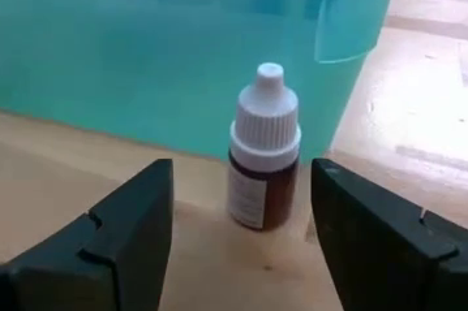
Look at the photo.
How far does the arm still need to advance before the fingertips are even with the translucent green tray at 44,24, in cm? Round it. -> 4 cm
Does the robot need to move its hand up or down, as its camera sees things, to point at the translucent green tray at 44,24? -> up
Fingertips to the small brown food coloring bottle at 263,156: how far, in cm? Round it. -> 1 cm
Which way to the translucent green tray at 44,24 from the tool tip, left or right? -> left
